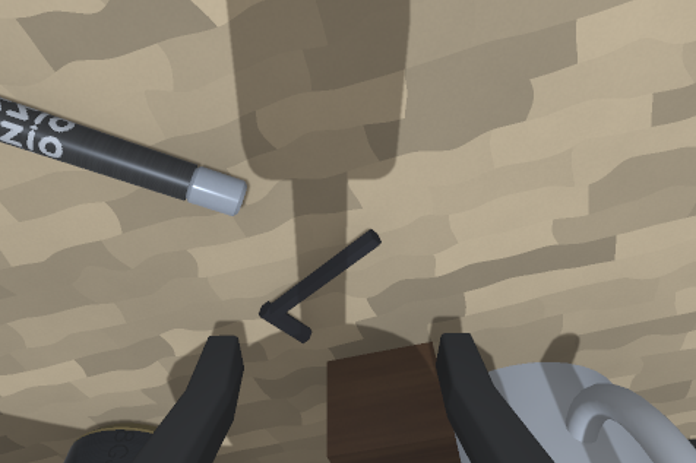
Say the depth of the pen.
The image puts the pen at a depth of 99mm.
Which way should I jog the tool to line it up with the spot at pixel 528,89, left or right?
Compared with the jaws, the spot at pixel 528,89 is off to the right.
Which lies nearer to the arm's fingertips, the hex key or the spot at pixel 530,25?
Between the hex key and the spot at pixel 530,25, the end effector is closest to the hex key.
Determine whether the block is within 11mm of the end-effector fingertips.
No.
does the tool need to go right to center on the pen
No.
What is the depth value of the spot at pixel 528,89?
The spot at pixel 528,89 is at a depth of 105mm.
